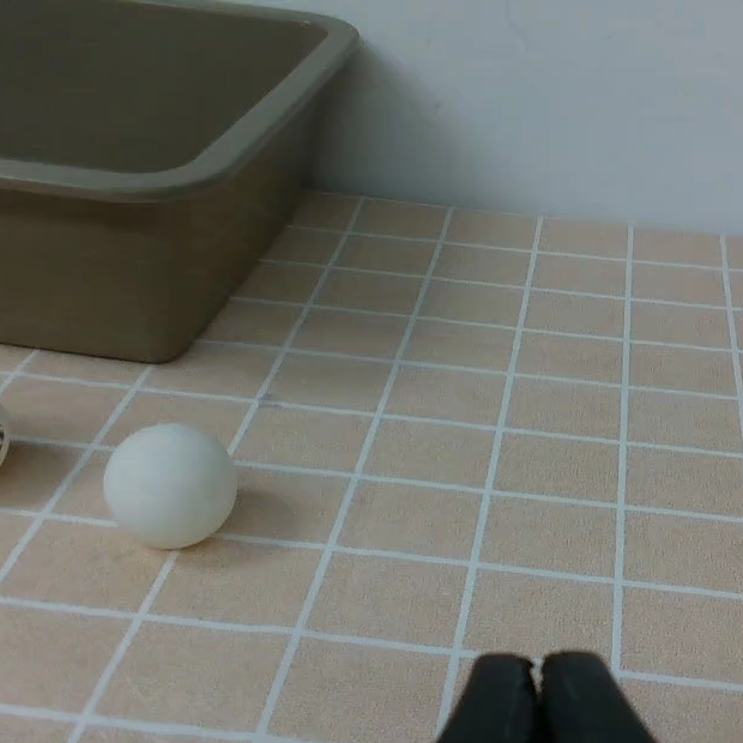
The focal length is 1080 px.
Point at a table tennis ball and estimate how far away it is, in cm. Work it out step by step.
Pixel: (171, 475)
Edges: (112, 514), (230, 455)
Apparent size = √((230 - 112)² + (514 - 455)²) = 132 px
Real size ≈ 3.9 cm
Depth = focal length · real size / apparent size = 1080 · 3.9 / 132 = 31.9 cm
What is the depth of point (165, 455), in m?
0.33
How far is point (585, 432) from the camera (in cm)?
42.0
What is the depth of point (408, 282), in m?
0.51
